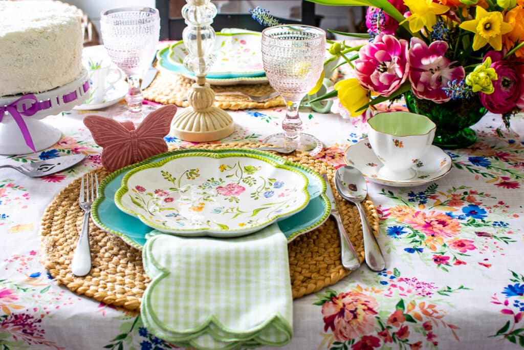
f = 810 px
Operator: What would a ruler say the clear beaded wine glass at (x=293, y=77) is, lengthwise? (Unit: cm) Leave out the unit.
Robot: 16.5
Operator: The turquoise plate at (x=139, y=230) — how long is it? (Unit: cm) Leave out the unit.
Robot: 26.9
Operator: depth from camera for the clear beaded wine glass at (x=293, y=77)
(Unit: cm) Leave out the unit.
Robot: 107.2
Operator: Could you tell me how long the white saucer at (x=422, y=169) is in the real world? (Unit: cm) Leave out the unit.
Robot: 14.0
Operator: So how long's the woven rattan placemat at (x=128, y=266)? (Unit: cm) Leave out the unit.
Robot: 36.3
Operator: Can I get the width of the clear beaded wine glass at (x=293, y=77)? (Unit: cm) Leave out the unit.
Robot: 7.0
